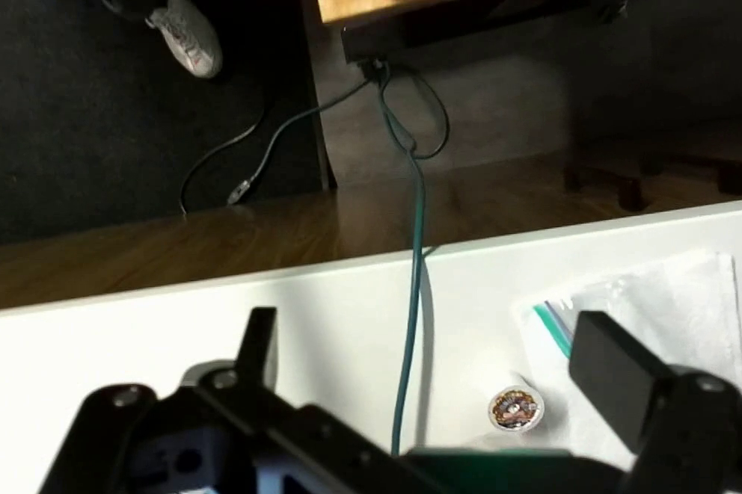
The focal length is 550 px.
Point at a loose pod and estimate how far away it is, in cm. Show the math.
Location: (514, 407)
Edge pixels: (492, 395), (542, 415)
Apparent size = √((542 − 492)² + (415 − 395)²) = 54 px
True size ≈ 4.9 cm
Depth = focal length × true size / apparent size = 550 × 4.9 / 54 = 49.9 cm
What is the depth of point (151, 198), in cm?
139.4
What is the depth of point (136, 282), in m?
0.65
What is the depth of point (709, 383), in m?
0.12
